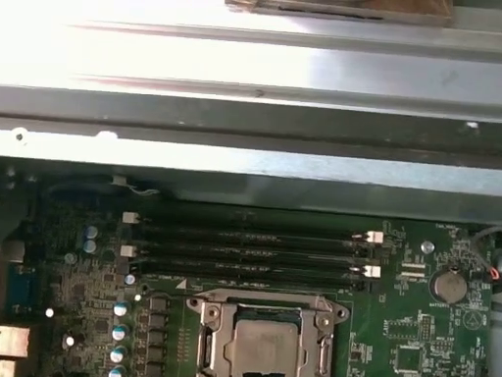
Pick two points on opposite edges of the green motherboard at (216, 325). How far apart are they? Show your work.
Real size ≈ 28.2 cm
Edge pixels: (45, 332), (488, 316)
Size in the image = √((488 - 45)² + (332 - 316)²) = 443 px
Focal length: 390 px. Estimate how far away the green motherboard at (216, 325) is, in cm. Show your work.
Distance = focal length × real size / size in the image = 390 × 28.2 / 443 = 24.8 cm
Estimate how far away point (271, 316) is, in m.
0.243
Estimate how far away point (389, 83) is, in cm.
27.5
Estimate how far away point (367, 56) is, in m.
0.276
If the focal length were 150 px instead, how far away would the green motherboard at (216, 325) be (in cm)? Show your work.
Distance = focal length × real size / size in the image = 150 × 28.2 / 443 = 9.5 cm
